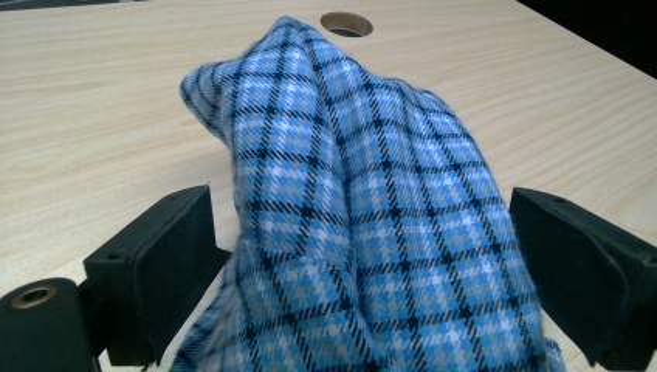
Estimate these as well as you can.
Input: Tell me the distance between the camera and the surface at 264,103. (in mm) Just the number.
Output: 77
Input: Based on this photo, what's the distance between the surface at 55,213 and the surface at 28,78, in mm? Just the number.
Output: 116
Input: For this image, determine the depth of the surface at 55,213. (in mm) Just the number.
Output: 156
Input: How far from the camera would you say the surface at 28,78 is, in mm? Just the number.
Output: 211
